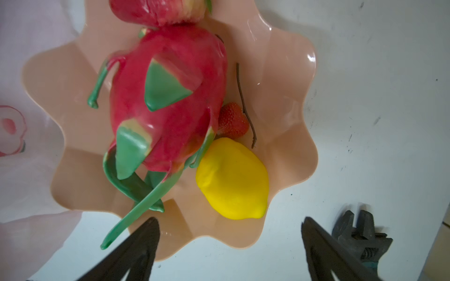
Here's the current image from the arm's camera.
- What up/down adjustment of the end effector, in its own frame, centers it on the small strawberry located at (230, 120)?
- Up by 29mm.
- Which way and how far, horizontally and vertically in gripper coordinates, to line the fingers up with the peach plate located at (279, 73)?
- Right by 52mm / up by 71mm.
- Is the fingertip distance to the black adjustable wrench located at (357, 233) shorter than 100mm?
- No.
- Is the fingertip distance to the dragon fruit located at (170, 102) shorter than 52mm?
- No.
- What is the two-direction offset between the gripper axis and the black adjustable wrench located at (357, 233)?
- Right by 197mm / down by 141mm.
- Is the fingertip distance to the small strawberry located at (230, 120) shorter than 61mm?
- No.
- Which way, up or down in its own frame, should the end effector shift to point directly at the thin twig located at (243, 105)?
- Up.
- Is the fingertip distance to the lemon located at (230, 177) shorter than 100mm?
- Yes.
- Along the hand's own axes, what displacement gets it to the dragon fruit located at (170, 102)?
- Left by 39mm / up by 61mm / forward by 40mm.
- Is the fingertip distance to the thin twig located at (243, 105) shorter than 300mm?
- Yes.
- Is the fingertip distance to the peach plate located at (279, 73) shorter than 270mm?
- Yes.
